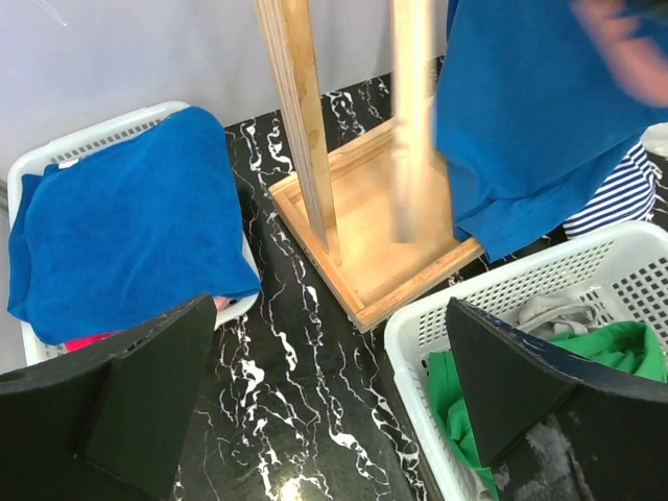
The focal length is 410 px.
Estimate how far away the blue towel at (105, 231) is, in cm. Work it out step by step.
True size ≈ 28.1 cm
Opposite edges: (10, 257), (237, 197)
Size in pixels = √((237 − 10)² + (257 − 197)²) = 235 px
Depth = focal length × true size ÷ size in pixels = 410 × 28.1 ÷ 235 = 49.0 cm
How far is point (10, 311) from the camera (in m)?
0.447
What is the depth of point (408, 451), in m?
0.472
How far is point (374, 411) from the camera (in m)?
0.492
